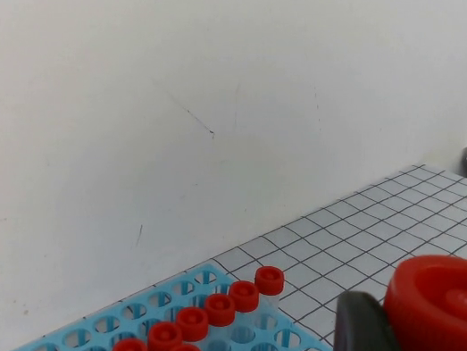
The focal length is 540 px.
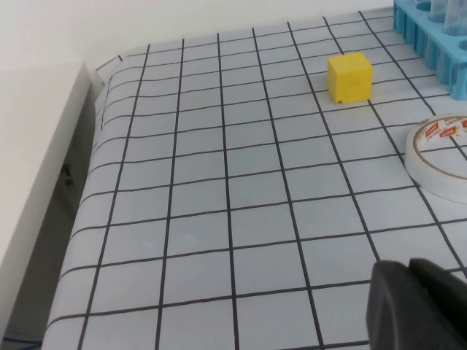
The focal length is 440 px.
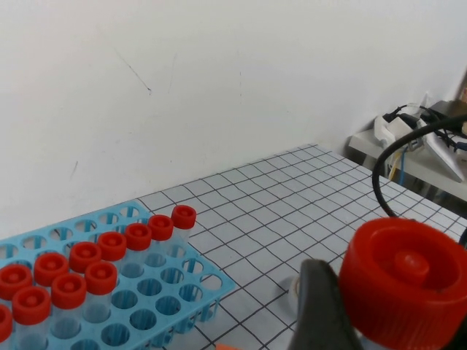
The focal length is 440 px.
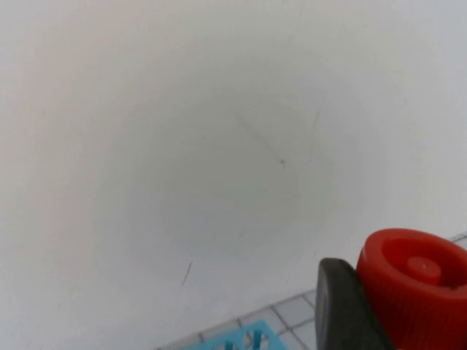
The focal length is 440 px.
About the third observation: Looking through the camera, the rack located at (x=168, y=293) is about 49.1 cm away.
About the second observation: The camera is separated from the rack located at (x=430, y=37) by 44.3 cm.
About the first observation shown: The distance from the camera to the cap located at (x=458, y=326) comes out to 9.3 cm.
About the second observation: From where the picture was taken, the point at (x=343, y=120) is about 43.6 cm away.
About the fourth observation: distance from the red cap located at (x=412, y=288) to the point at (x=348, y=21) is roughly 40.6 cm
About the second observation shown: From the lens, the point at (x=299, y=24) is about 63.3 cm away.
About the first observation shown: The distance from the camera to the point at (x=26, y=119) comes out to 50.6 cm.
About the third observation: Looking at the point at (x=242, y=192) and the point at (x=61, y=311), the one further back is the point at (x=242, y=192).
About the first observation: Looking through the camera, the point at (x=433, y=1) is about 86.3 cm away.
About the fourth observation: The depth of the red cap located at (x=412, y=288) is 9.3 cm.
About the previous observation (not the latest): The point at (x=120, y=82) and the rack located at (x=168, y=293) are 28.2 cm apart.
